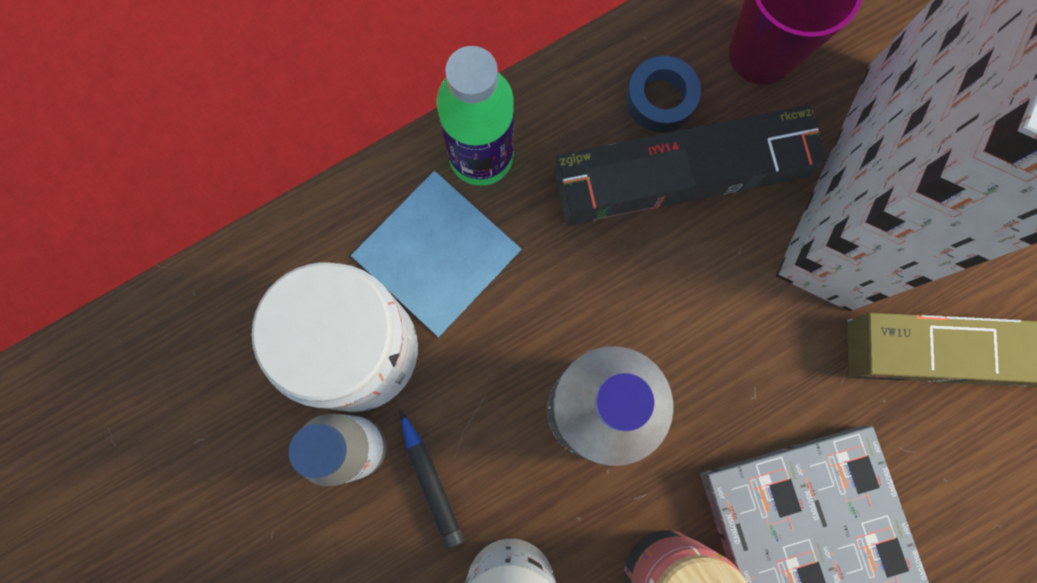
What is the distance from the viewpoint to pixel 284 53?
4.994 feet

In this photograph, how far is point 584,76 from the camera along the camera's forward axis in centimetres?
61.4

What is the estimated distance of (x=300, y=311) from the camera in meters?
0.468

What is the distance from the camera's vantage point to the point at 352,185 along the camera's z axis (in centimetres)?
59.8

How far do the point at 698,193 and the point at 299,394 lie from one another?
31.3 centimetres

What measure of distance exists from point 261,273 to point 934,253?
0.443 meters

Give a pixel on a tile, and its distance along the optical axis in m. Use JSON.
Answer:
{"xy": [436, 253], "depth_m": 0.586}

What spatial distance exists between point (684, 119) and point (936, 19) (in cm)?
17.3

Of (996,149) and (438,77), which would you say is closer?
(996,149)

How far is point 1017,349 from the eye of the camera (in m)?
0.542

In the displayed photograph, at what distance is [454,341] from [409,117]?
1.005 metres

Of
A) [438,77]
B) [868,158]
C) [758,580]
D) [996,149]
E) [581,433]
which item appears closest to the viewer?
[996,149]

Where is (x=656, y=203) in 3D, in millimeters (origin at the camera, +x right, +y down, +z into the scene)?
(101, -64, 582)

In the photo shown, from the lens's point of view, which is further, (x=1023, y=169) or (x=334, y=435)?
(x=334, y=435)

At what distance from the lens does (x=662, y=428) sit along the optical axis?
17.81 inches

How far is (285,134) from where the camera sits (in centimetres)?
149.3

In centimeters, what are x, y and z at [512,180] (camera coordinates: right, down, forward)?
(-0.5, -8.3, 59.9)

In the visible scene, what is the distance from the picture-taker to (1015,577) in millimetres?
551
